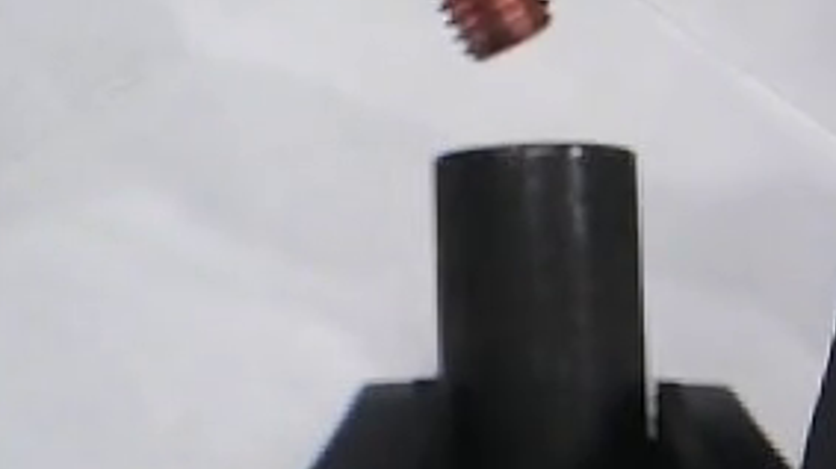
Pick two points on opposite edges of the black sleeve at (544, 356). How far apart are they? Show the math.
Physical size ≈ 1.7 cm
Edges: (441, 359), (645, 355)
Size in the image = √((645 - 441)² + (359 - 355)²) = 204 px
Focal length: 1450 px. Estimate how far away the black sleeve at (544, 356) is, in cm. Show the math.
Depth = focal length · physical size / size in the image = 1450 · 1.7 / 204 = 12.1 cm
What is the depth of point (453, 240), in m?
0.12
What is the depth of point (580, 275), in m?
0.12
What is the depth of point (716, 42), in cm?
81.1
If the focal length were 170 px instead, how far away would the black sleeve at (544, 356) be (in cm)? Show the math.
Depth = focal length · physical size / size in the image = 170 · 1.7 / 204 = 1.4 cm
